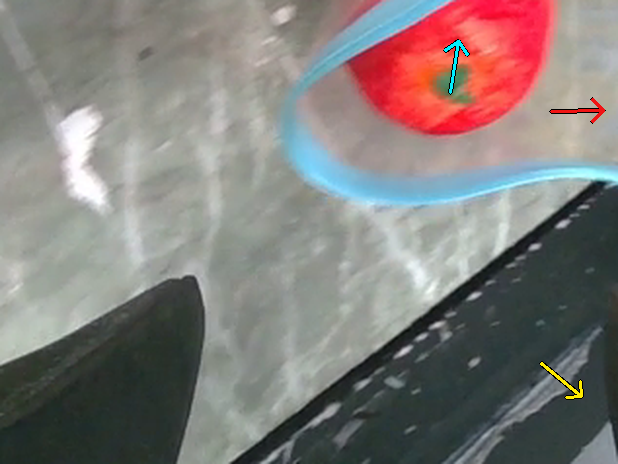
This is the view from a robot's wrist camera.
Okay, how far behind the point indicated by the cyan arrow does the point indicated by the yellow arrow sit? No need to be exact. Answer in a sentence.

I'd say 18 cm.

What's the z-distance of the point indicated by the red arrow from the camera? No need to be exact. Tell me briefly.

Roughly 39 cm.

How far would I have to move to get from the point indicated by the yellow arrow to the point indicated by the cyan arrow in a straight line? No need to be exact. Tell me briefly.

approx 24 cm

